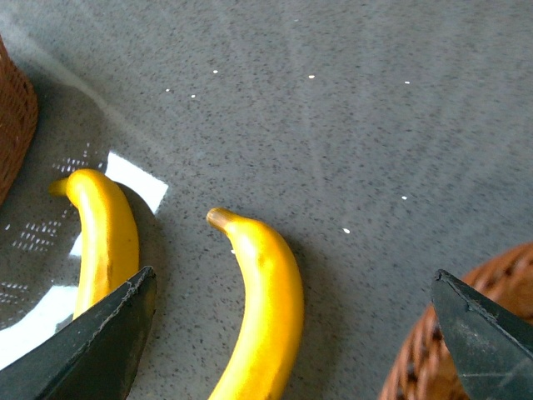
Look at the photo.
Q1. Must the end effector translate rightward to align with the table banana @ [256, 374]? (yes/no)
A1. no

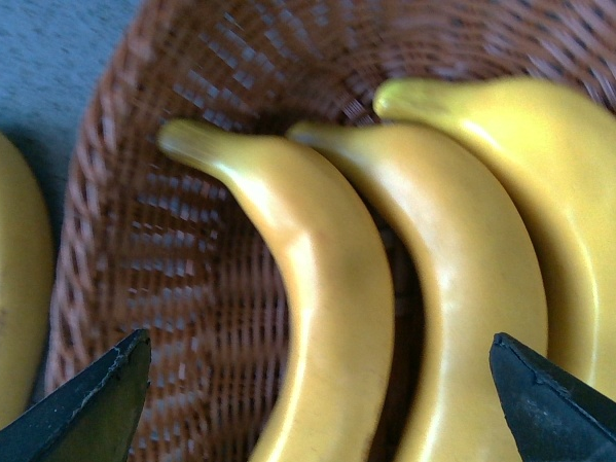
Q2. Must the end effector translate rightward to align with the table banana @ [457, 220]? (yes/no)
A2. yes

